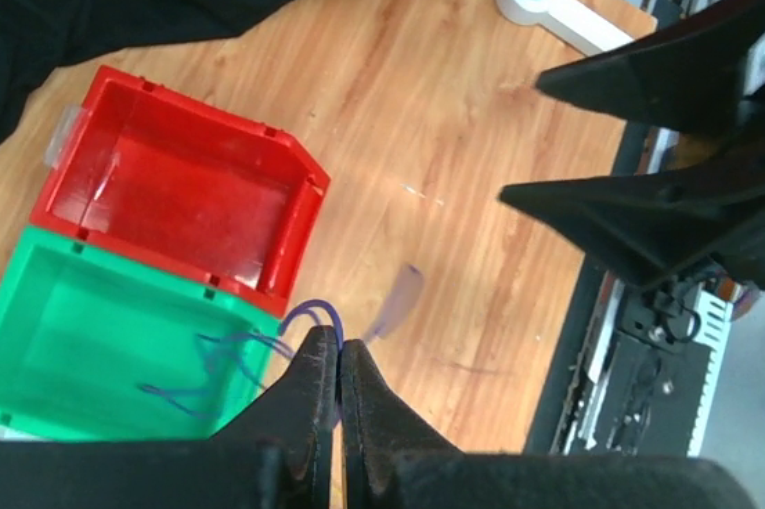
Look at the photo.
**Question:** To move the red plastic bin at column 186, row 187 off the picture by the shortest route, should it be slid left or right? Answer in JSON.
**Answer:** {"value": "left"}

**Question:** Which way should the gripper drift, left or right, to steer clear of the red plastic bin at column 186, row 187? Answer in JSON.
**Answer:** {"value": "right"}

